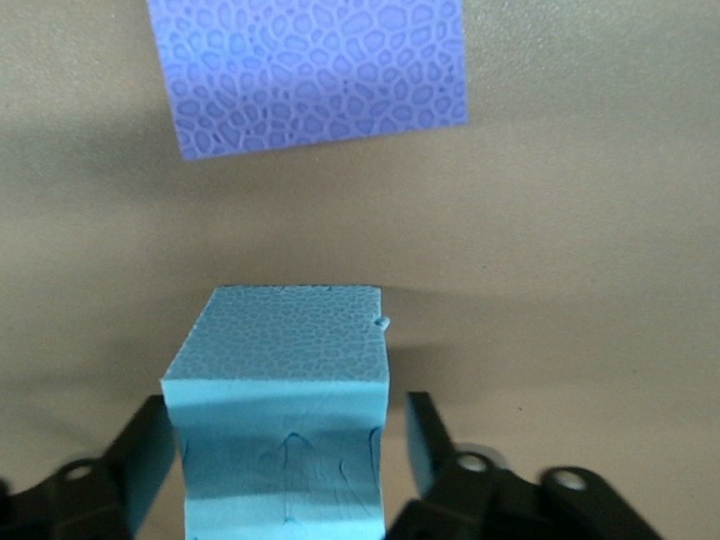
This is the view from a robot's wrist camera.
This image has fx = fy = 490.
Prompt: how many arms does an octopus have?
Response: Eight

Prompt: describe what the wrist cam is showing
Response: A light blue foam-like block sits between two black gripper fingers over a plain beige-grey surface, with a purple-blue piece with a cell-like pattern at the top.

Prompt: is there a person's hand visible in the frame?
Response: No, there's no hand in view.

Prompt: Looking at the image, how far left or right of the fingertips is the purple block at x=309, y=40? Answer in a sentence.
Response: I need to move sideways to line up with the purple block at x=309, y=40, and the move is 0.7cm right.

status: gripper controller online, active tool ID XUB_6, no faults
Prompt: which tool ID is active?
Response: XUB_6

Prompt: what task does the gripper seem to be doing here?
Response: Picking up or placing a foam block

